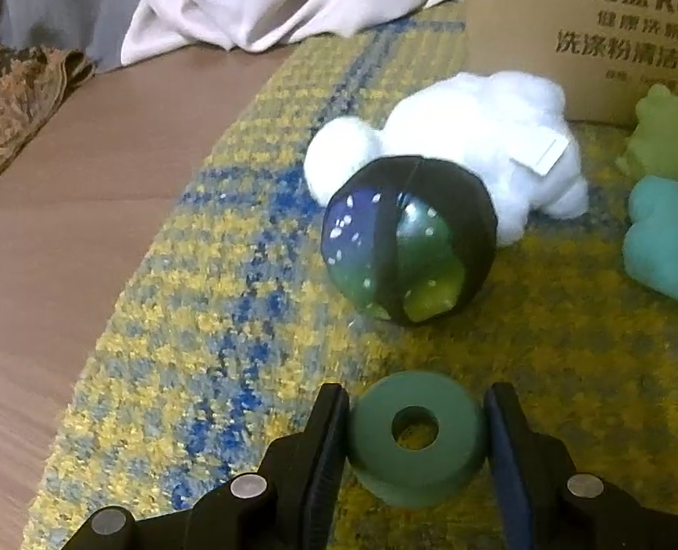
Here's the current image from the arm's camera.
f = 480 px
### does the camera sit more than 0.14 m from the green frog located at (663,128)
Yes

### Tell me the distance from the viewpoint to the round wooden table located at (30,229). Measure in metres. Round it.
Approximately 0.31 m

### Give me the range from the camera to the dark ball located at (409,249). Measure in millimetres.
Approximately 146 mm

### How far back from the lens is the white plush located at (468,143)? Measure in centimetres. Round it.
Approximately 18 cm

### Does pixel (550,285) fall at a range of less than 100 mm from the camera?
No

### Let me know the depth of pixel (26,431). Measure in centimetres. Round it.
Approximately 19 cm

